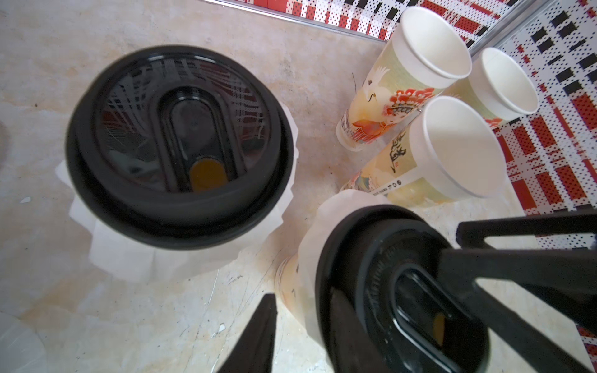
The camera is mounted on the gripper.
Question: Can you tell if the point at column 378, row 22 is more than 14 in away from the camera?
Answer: Yes.

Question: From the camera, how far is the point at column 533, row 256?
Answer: Approximately 7.8 cm.

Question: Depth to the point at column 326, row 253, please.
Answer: Approximately 10.5 cm.

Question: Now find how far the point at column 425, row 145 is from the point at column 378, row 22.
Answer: Approximately 48.9 cm.

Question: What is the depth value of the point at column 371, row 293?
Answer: Approximately 9.2 cm.

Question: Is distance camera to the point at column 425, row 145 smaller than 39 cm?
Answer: Yes.

